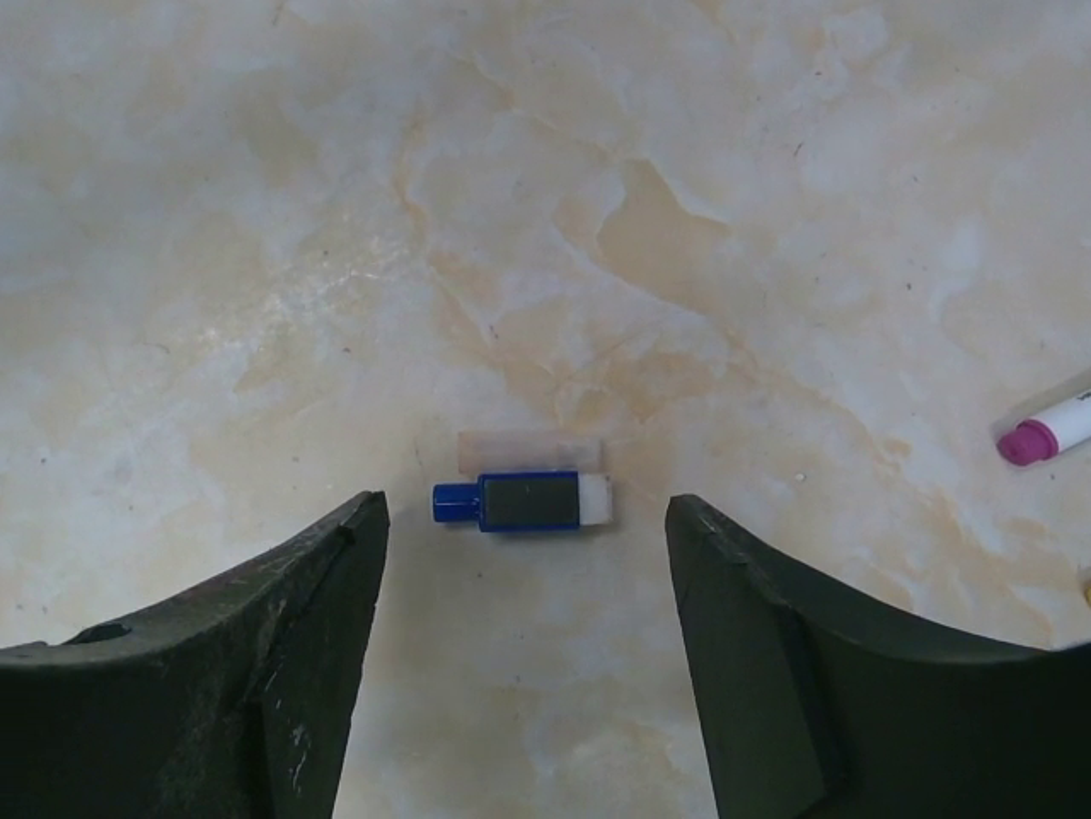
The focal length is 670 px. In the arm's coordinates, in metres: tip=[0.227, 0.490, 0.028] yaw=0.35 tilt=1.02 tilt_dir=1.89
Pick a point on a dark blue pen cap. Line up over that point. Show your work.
Dark blue pen cap: at (456, 502)
Where the gripper would land: (528, 505)
Offset right in the image ~ -0.016 m
Offset up in the image ~ 0.000 m
Image right, in the arm's axes = (cos(yaw), sin(yaw)) = (cos(0.35), sin(0.35)) = (0.939, 0.343)
Image up, in the arm's axes = (-sin(yaw), cos(yaw)) = (-0.343, 0.939)
Move = offset right * image right + offset up * image up = -0.016 * (0.939, 0.343) + 0.000 * (-0.343, 0.939) = (-0.015, -0.005) m
Target = tip + move = (0.227, 0.490) + (-0.015, -0.005) = (0.212, 0.485) m
Length of the move = sqrt((-0.015)**2 + (-0.005)**2) = 0.016 m
Lined up before the move (within 0.02 m)? 0.016 < 0.02, so yes
